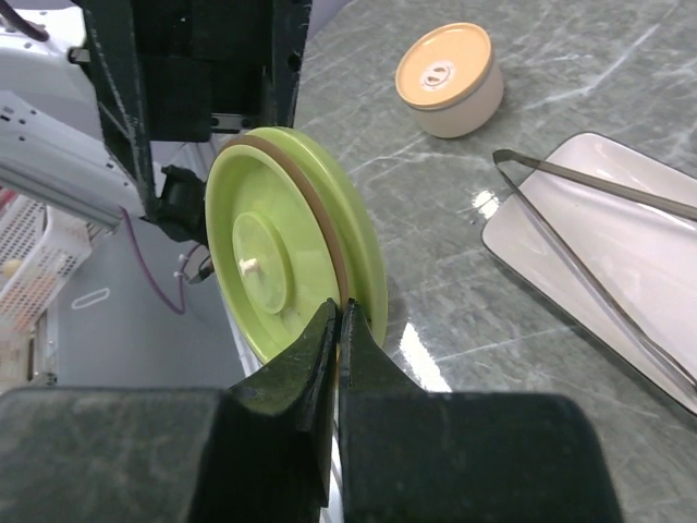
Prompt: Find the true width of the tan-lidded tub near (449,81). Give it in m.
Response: 0.110 m

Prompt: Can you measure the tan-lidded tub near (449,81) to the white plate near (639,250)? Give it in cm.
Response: 26.4 cm

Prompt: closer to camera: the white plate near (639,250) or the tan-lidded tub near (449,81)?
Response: the white plate

